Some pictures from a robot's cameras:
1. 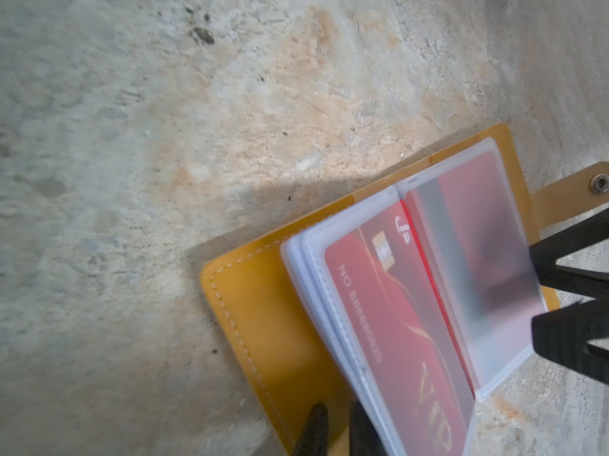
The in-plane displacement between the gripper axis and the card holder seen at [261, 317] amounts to 0.022m to the left and 0.032m up.
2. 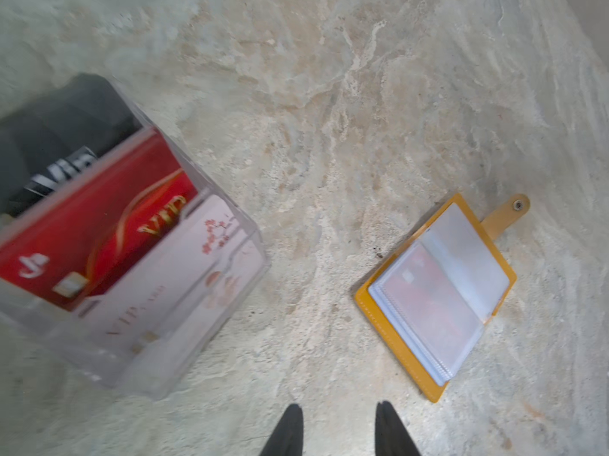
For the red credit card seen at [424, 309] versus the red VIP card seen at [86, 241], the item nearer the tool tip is the red VIP card.
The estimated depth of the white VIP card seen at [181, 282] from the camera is 0.161m.
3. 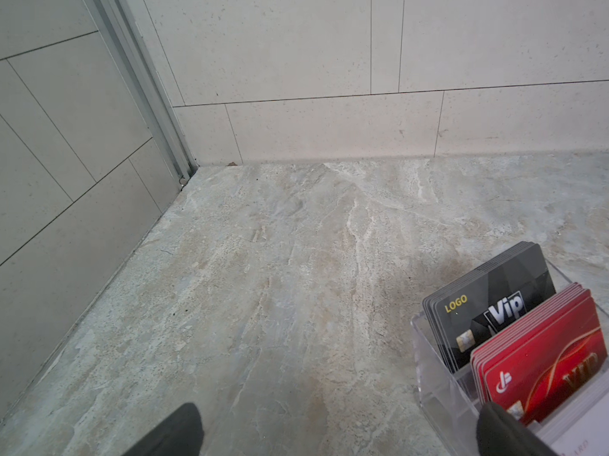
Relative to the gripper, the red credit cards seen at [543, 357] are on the right.
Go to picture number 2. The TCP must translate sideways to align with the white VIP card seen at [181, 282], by 0.085m to the left.
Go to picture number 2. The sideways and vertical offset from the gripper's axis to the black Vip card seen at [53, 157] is 0.130m to the left and 0.065m up.
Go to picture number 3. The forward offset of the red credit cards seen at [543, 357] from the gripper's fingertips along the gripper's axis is 0.049m.
